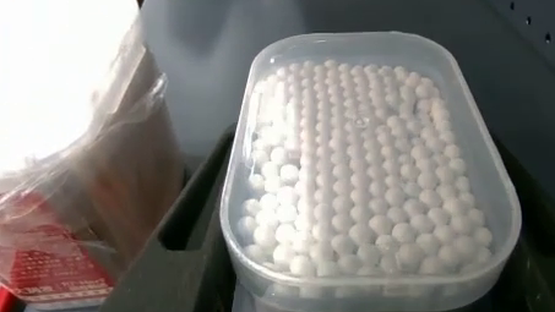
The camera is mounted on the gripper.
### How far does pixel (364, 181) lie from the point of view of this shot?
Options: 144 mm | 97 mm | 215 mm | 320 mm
97 mm

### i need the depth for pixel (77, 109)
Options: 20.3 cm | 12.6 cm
12.6 cm

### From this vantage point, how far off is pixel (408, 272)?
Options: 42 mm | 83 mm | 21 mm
83 mm

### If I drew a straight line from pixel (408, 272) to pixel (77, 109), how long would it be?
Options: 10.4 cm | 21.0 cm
10.4 cm

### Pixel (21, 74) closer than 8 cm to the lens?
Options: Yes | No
No

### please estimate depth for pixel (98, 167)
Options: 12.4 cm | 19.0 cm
12.4 cm

